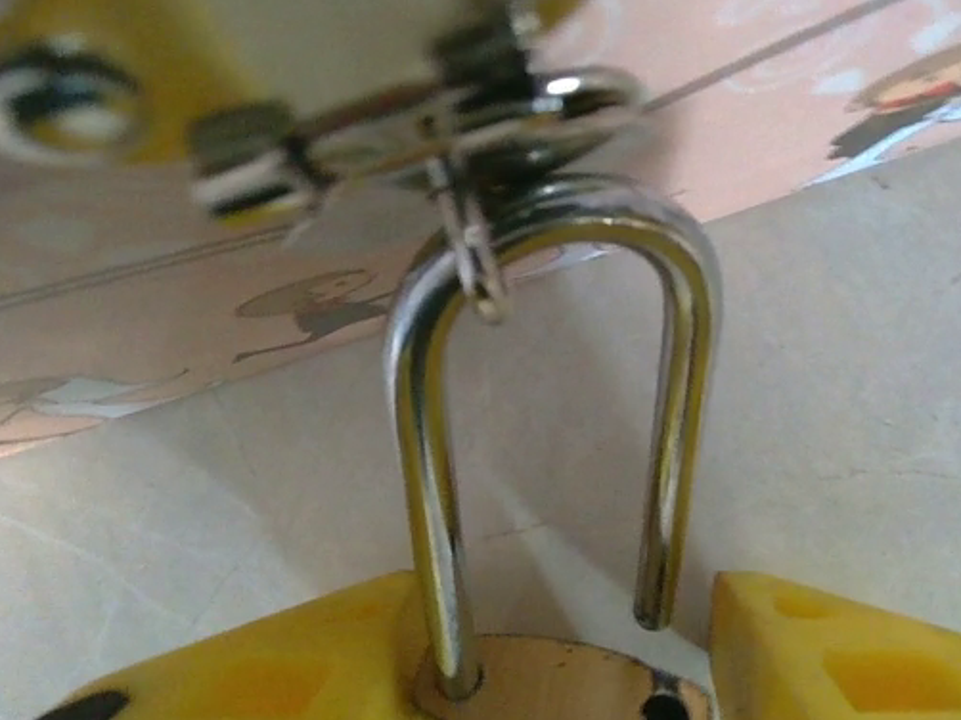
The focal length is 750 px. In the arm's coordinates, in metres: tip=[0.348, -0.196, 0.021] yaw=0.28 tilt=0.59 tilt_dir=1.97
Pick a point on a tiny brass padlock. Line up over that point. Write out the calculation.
Tiny brass padlock: at (536, 709)
Spot straight below the gripper: (573, 612)
Gap right in the picture: about -0.003 m
Gap up in the picture: about -0.005 m
Picture right, in the arm's axes = (cos(yaw), sin(yaw)) = (cos(0.28), sin(0.28)) = (0.961, 0.276)
Picture up, in the arm's axes = (-sin(yaw), cos(yaw)) = (-0.276, 0.961)
Move = gap right * picture right + gap up * picture up = -0.003 * (0.961, 0.276) + (-0.005) * (-0.276, 0.961) = (-0.002, -0.006) m
New position = tip + move = (0.348, -0.196) + (-0.002, -0.006) = (0.346, -0.202) m
Distance to move = sqrt((-0.002)^2 + (-0.006)^2) = 0.006 m
Lined up before moving (within 0.02 m)? 0.006 < 0.02, so yes
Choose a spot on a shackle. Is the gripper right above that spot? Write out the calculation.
Shackle: at (567, 209)
Spot straight below the gripper: (573, 612)
Gap right in the picture: about 0.003 m
Gap up in the picture: about 0.039 m
Picture right, in the arm's axes = (cos(yaw), sin(yaw)) = (cos(0.28), sin(0.28)) = (0.961, 0.276)
Picture up, in the arm's axes = (-sin(yaw), cos(yaw)) = (-0.276, 0.961)
Move = gap right * picture right + gap up * picture up = 0.003 * (0.961, 0.276) + 0.039 * (-0.276, 0.961) = (-0.008, 0.038) m
New position = tip + move = (0.348, -0.196) + (-0.008, 0.038) = (0.340, -0.158) m
Distance to move = sqrt((-0.008)^2 + 0.038^2) = 0.039 m
Lined up (within 0.02 m)? 0.039 >= 0.02, so no
